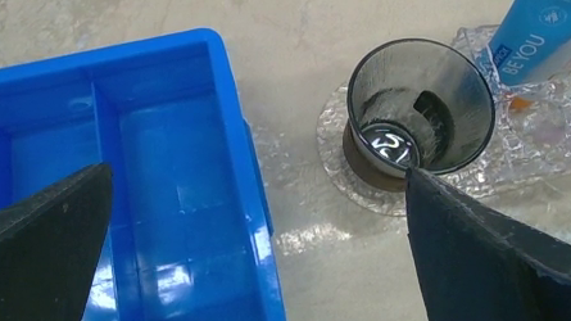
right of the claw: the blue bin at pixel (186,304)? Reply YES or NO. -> NO.
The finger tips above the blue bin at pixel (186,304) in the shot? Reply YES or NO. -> YES.
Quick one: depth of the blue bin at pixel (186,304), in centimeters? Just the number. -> 33.7
